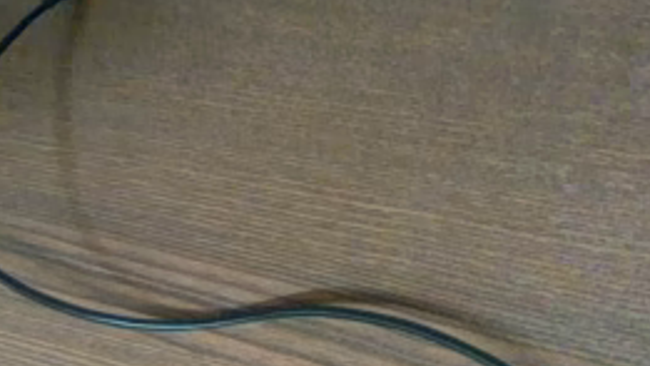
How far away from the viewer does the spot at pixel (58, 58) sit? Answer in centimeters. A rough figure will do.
37 cm
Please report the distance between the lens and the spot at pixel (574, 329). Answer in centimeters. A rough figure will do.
32 cm
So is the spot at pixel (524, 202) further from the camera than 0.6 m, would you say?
no
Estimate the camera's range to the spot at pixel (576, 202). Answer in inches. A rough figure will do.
13 in
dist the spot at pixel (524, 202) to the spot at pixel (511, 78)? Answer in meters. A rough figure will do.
0.05 m
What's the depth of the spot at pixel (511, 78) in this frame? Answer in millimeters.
343 mm
